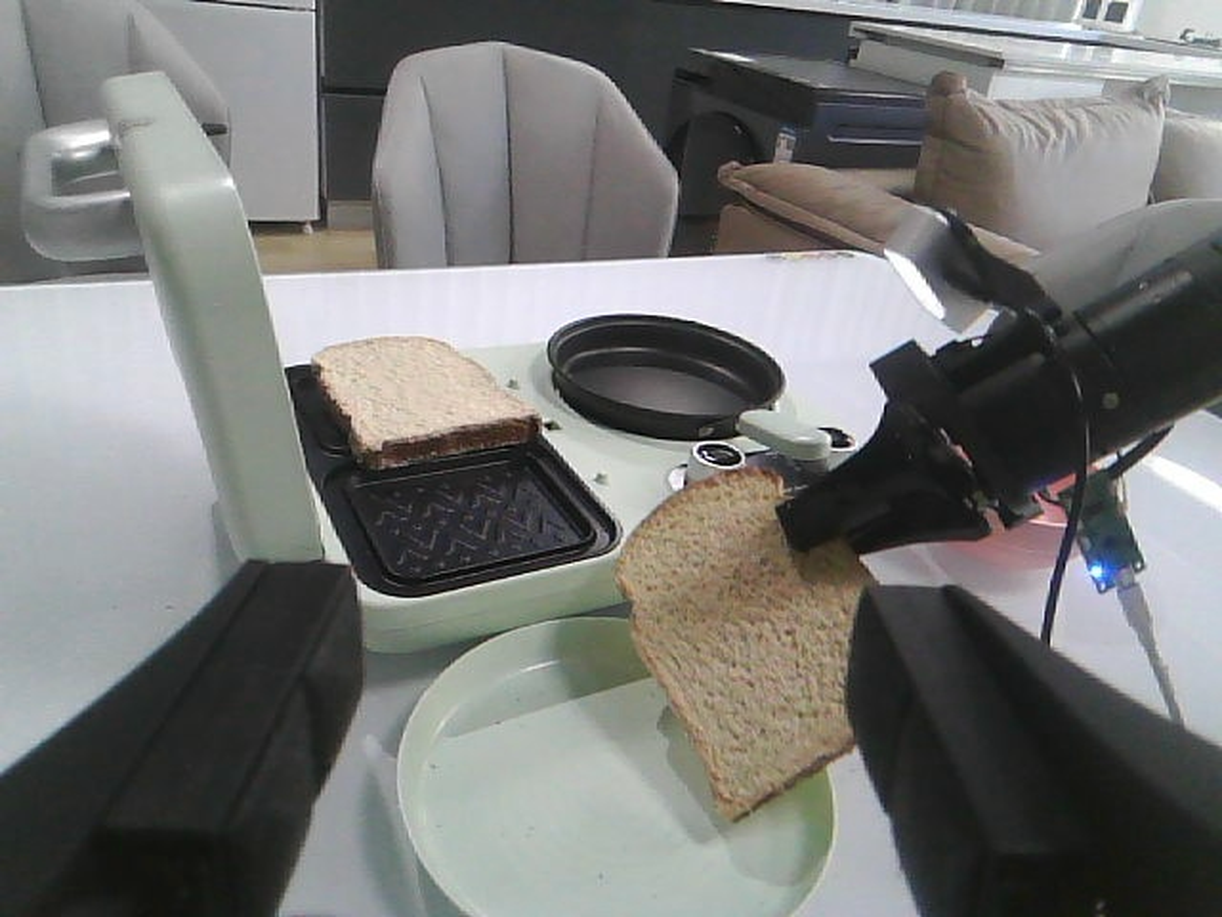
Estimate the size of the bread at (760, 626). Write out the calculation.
True span ~ 12.9 cm
Endpoints: (689, 488), (830, 762)
Span in pixels = sqrt((830 - 689)**2 + (762 - 488)**2) = 308 px
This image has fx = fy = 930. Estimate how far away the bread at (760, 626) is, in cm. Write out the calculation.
Distance from the camera = focal length * true span / span in pixels = 930 * 12.9 / 308 = 39.0 cm
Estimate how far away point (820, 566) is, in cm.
39.2
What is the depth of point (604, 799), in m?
0.399
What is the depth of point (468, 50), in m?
1.427
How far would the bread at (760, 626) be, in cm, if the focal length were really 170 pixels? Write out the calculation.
Distance from the camera = focal length * true span / span in pixels = 170 * 12.9 / 308 = 7.1 cm
